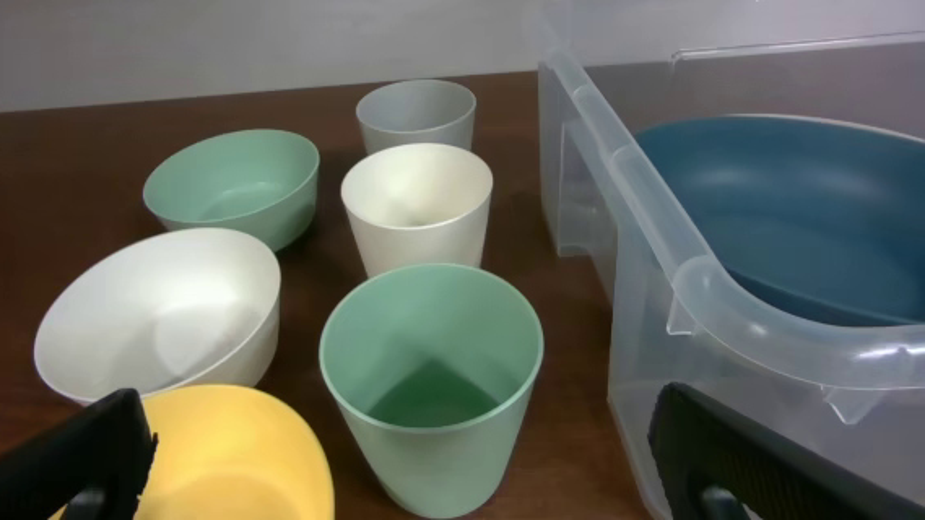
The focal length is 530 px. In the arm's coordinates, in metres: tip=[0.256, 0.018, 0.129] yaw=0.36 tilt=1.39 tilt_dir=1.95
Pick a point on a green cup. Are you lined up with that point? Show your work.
Green cup: at (431, 335)
Where the gripper would land, going straight down: below the image
Gap right in the image ~ 0.004 m
Gap up in the image ~ 0.101 m
Image right, in the arm's axes = (cos(yaw), sin(yaw)) = (cos(0.36), sin(0.36)) = (0.936, 0.352)
Image up, in the arm's axes = (-sin(yaw), cos(yaw)) = (-0.352, 0.936)
Move = gap right * image right + gap up * image up = 0.004 * (0.936, 0.352) + 0.101 * (-0.352, 0.936) = (-0.032, 0.096) m
Goal = tip + move = (0.256, 0.018) + (-0.032, 0.096) = (0.224, 0.114) m
Length of the move = sqrt((-0.032)**2 + 0.096**2) = 0.101 m
Lined up (within 0.02 m)? 0.101 >= 0.02, so no
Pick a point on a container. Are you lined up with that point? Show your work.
Container: at (797, 46)
Where the gripper would land, going straight down: below the image
Gap right in the image ~ 0.235 m
Gap up in the image ~ 0.267 m
Image right, in the arm's axes = (cos(yaw), sin(yaw)) = (cos(0.36), sin(0.36)) = (0.936, 0.352)
Image up, in the arm's axes = (-sin(yaw), cos(yaw)) = (-0.352, 0.936)
Move = gap right * image right + gap up * image up = 0.235 * (0.936, 0.352) + 0.267 * (-0.352, 0.936) = (0.126, 0.333) m
Goal = tip + move = (0.256, 0.018) + (0.126, 0.333) = (0.382, 0.351) m
Length of the move = sqrt(0.126**2 + 0.333**2) = 0.356 m
Lined up (within 0.02 m)? 0.356 >= 0.02, so no
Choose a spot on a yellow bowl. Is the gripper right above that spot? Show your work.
Yellow bowl: at (239, 468)
Where the gripper would land, going straight down: below the image
Gap right in the image ~ -0.085 m
Gap up in the image ~ 0.066 m
Image right, in the arm's axes = (cos(yaw), sin(yaw)) = (cos(0.36), sin(0.36)) = (0.936, 0.352)
Image up, in the arm's axes = (-sin(yaw), cos(yaw)) = (-0.352, 0.936)
Move = gap right * image right + gap up * image up = -0.085 * (0.936, 0.352) + 0.066 * (-0.352, 0.936) = (-0.103, 0.032) m
Goal = tip + move = (0.256, 0.018) + (-0.103, 0.032) = (0.153, 0.050) m
Length of the move = sqrt((-0.103)**2 + 0.032**2) = 0.108 m
Lined up (within 0.02 m)? 0.108 >= 0.02, so no
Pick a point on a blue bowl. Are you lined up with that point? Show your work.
Blue bowl: at (800, 187)
Where the gripper would land, going straight down: below the image
Gap right in the image ~ 0.238 m
Gap up in the image ~ 0.223 m
Image right, in the arm's axes = (cos(yaw), sin(yaw)) = (cos(0.36), sin(0.36)) = (0.936, 0.352)
Image up, in the arm's axes = (-sin(yaw), cos(yaw)) = (-0.352, 0.936)
Move = gap right * image right + gap up * image up = 0.238 * (0.936, 0.352) + 0.223 * (-0.352, 0.936) = (0.144, 0.293) m
Goal = tip + move = (0.256, 0.018) + (0.144, 0.293) = (0.400, 0.311) m
Length of the move = sqrt(0.144**2 + 0.293**2) = 0.326 m
Lined up (within 0.02 m)? 0.326 >= 0.02, so no
